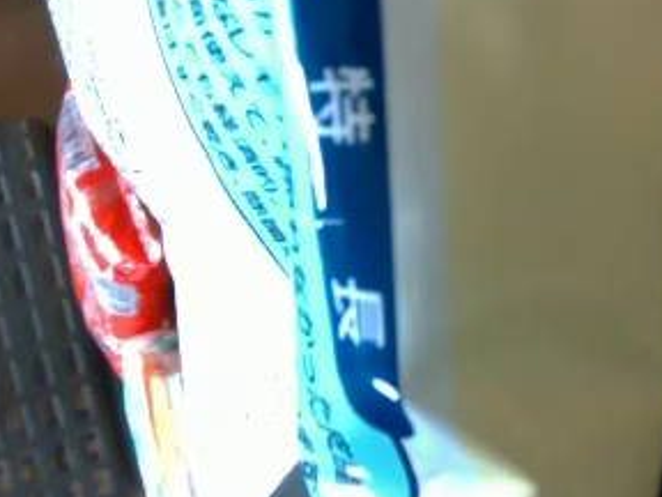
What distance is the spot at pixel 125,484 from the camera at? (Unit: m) 0.652 metres
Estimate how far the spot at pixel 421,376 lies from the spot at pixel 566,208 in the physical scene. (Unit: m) 0.015 metres
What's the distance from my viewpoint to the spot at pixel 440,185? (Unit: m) 0.046 metres
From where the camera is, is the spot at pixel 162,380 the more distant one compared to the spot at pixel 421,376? yes
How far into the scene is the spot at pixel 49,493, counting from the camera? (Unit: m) 0.627 metres
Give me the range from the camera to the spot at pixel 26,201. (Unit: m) 0.597 metres
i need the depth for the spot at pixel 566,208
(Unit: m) 0.047 metres
